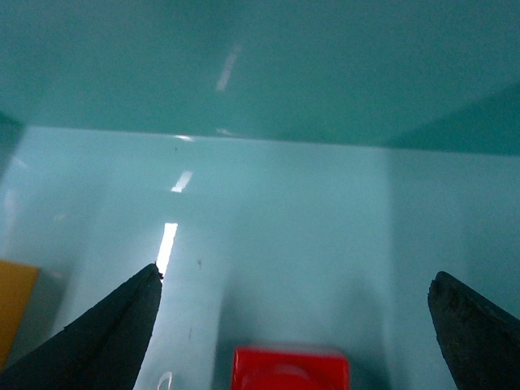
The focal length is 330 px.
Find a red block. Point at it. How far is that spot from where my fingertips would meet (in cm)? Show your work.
Where the fingertips would meet: pixel (292, 276), depth ≈ 10.1 cm
Red block: pixel (261, 367), depth ≈ 9.7 cm
Ahead = object depth - fingertip depth = 9.7 - 10.1 = -0.4 cm
Right of the fingertips ≈ -1.0 cm
Down from the fingertips ≈ 2.6 cm
Straight-line distance = √(ahead² + right² + down²) = √((-0.4)² + (-1.0)² + 2.6²) = 2.8 cm
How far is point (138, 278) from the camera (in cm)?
8.9
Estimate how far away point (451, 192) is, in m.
0.131
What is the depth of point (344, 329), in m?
0.119
